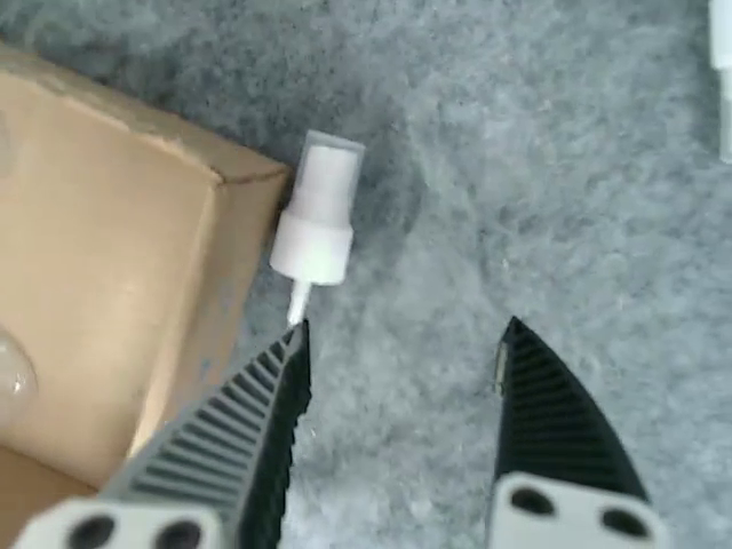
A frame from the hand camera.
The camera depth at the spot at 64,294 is 7 inches.
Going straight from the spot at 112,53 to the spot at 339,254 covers 4 inches.
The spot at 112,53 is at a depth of 6 inches.
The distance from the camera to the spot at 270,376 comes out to 4 inches.
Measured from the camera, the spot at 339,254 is 6 inches away.
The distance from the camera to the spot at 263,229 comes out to 6 inches.
